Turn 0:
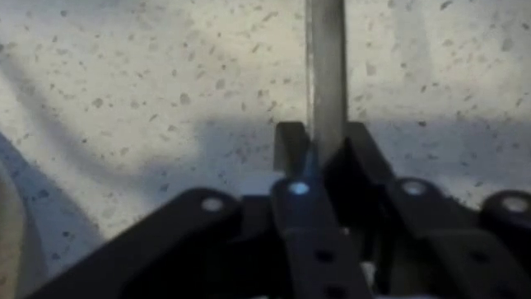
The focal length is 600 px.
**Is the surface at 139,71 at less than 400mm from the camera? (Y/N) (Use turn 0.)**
Y

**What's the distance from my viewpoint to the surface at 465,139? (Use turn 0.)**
218mm

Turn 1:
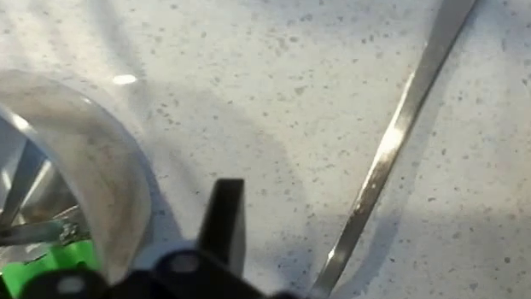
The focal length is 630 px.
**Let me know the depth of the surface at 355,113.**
338mm

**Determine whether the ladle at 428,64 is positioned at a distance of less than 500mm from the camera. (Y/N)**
Y

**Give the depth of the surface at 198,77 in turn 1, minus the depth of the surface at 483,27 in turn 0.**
132mm

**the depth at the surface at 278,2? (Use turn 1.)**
330mm

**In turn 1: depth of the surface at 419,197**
344mm

